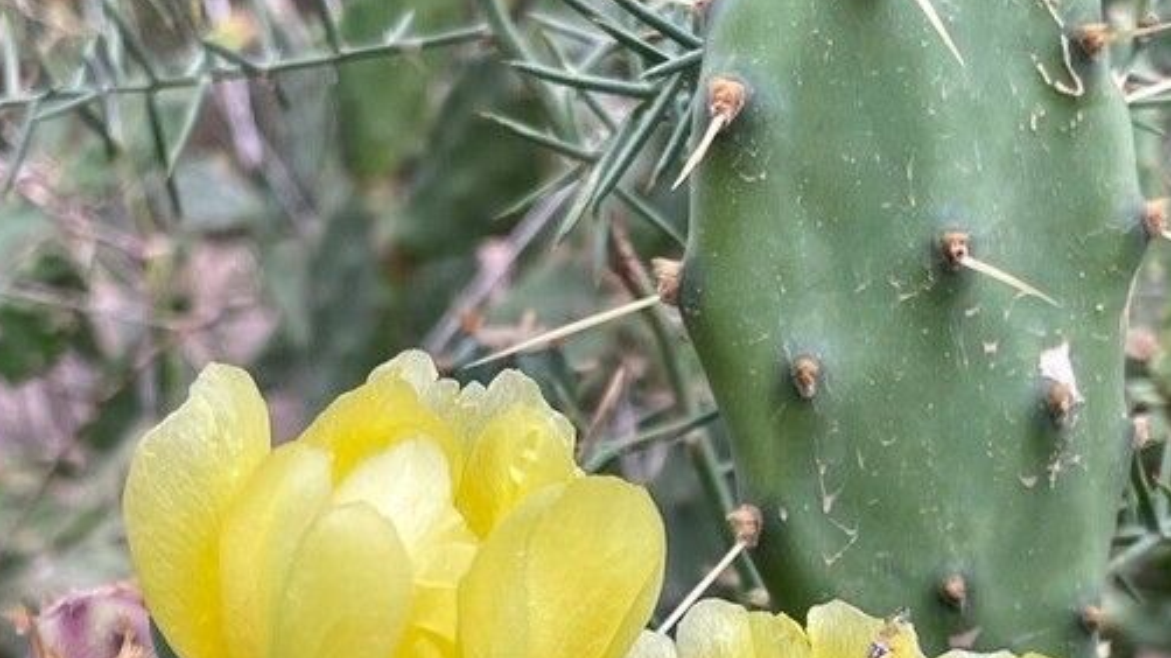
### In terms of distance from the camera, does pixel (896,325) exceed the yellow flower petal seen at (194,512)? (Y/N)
Y

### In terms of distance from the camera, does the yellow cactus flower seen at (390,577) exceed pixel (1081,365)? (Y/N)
N

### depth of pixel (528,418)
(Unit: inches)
13.1 inches

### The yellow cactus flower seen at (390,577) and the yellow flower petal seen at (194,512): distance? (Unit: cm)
3.0 centimeters

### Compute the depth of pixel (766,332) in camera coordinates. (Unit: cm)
40.9 centimeters

